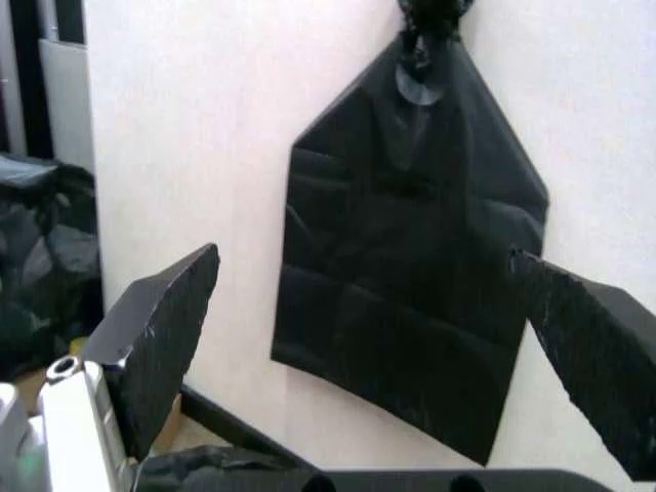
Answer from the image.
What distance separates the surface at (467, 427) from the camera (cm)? 40.1 centimetres.
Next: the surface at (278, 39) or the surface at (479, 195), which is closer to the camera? The surface at (479, 195).
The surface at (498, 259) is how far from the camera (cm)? 36.6 centimetres.
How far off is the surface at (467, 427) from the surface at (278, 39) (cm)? 44.4 centimetres.
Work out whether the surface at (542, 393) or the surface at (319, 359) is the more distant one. The surface at (319, 359).
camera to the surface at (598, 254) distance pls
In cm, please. 34.2 centimetres.
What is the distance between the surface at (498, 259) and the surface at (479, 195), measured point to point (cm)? 5.7 centimetres.
